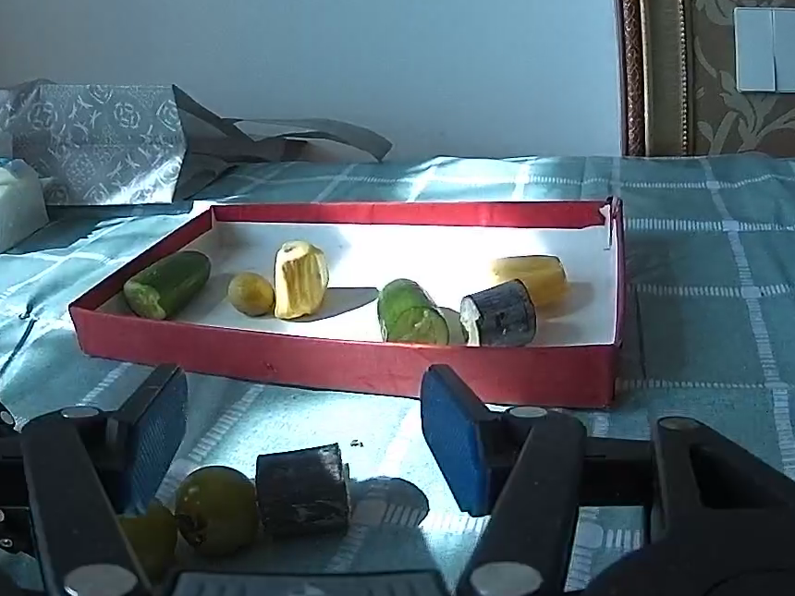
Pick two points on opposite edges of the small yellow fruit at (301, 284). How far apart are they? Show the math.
Real size ≈ 4.6 cm
Edges: (301, 240), (301, 315)
Size in the image = 315 − 240 = 75 px
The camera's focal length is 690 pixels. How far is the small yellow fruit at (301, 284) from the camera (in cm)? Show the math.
Distance = focal length × real size ÷ size in the image = 690 × 4.6 ÷ 75 = 42.3 cm
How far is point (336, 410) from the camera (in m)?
0.33
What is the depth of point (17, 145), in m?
0.71
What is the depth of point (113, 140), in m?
0.68
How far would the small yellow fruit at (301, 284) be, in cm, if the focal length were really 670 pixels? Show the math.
Distance = focal length × real size ÷ size in the image = 670 × 4.6 ÷ 75 = 41.1 cm
